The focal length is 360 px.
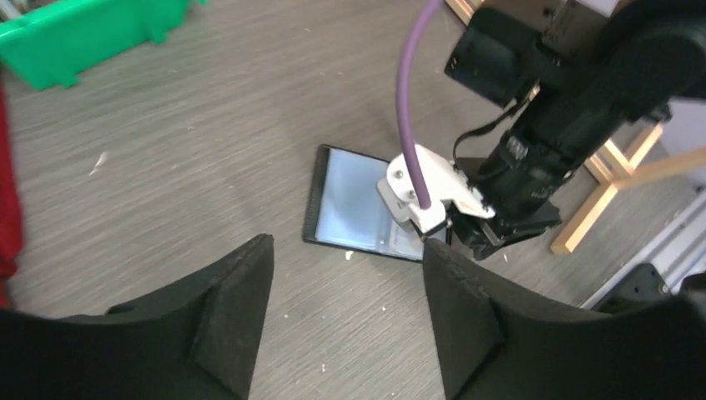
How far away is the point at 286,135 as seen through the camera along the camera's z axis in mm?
371

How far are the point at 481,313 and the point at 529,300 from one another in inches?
0.45

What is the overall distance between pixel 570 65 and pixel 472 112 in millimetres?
249

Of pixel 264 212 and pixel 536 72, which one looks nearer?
pixel 536 72

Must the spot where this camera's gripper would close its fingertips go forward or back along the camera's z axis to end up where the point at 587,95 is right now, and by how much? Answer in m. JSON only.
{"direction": "forward", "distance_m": 0.047}

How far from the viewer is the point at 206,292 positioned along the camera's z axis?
0.286 ft

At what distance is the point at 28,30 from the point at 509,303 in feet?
1.174

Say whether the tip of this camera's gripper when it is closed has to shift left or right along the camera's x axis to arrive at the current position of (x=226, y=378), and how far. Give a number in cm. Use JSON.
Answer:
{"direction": "left", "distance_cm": 3.1}

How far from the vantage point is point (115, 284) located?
29.6 centimetres

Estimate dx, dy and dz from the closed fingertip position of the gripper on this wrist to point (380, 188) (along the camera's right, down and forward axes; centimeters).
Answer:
(2.2, -2.8, 11.4)

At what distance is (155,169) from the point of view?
1.072ft

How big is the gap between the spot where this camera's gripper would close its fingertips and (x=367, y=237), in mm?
216

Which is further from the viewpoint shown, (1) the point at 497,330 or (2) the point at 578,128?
(2) the point at 578,128

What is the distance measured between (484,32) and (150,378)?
240mm

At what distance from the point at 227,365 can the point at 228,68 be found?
343 mm

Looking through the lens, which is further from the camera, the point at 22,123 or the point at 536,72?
the point at 22,123

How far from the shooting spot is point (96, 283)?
29.2 centimetres

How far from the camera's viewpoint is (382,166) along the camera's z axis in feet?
1.274

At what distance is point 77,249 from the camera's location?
295 millimetres

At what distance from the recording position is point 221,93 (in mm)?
362

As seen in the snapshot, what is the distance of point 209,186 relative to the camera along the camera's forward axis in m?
0.337

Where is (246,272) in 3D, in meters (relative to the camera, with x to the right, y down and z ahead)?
(-0.033, 0.022, 0.112)

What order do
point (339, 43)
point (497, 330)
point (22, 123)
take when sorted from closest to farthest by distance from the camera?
point (497, 330)
point (22, 123)
point (339, 43)

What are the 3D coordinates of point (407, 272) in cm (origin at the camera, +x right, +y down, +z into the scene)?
(5.6, 7.2, 36.9)

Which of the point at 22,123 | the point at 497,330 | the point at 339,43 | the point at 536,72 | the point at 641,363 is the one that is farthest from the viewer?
the point at 339,43

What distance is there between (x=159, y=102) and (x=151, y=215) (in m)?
0.111

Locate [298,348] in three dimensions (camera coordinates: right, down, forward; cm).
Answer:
(-4.9, 13.2, 32.3)
